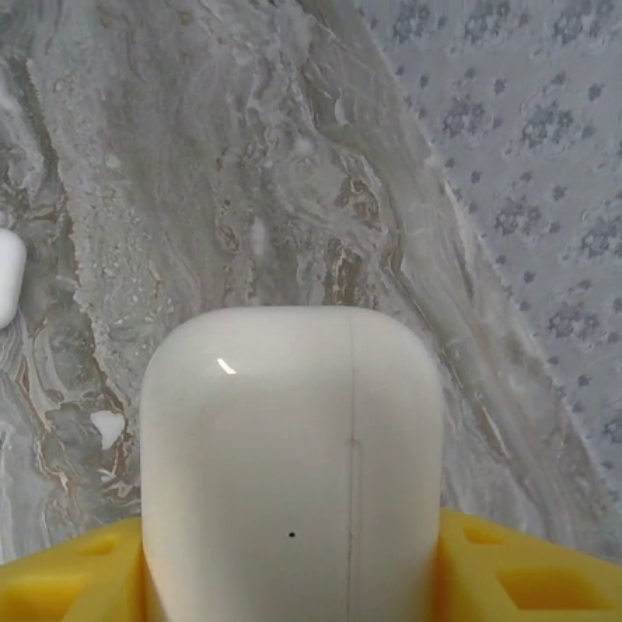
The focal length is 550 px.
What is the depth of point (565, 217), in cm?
50.5
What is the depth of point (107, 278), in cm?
33.9
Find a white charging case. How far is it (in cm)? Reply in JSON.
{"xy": [290, 419], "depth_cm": 7.5}
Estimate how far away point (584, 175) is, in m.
0.481
